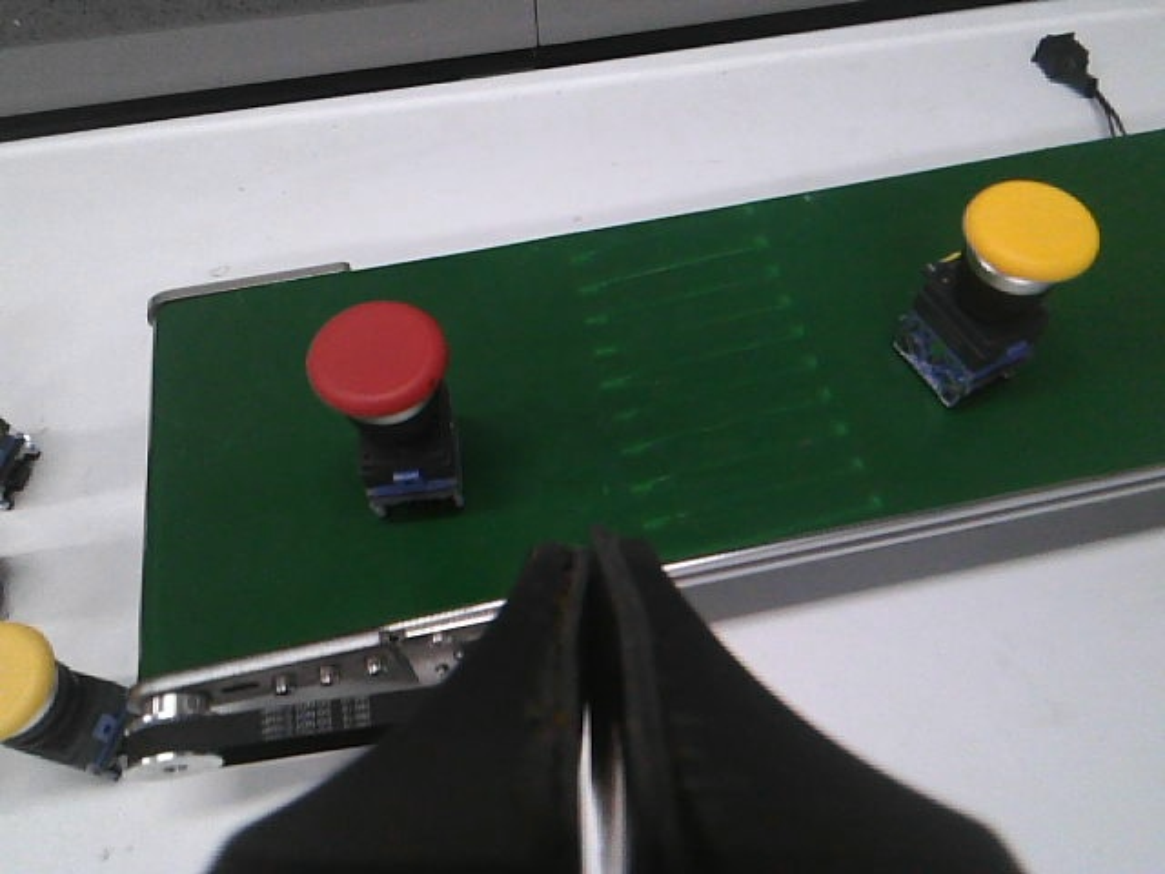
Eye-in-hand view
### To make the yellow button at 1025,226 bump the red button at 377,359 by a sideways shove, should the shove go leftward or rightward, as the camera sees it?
Leftward

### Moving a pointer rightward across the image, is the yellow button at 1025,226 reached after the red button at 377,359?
Yes

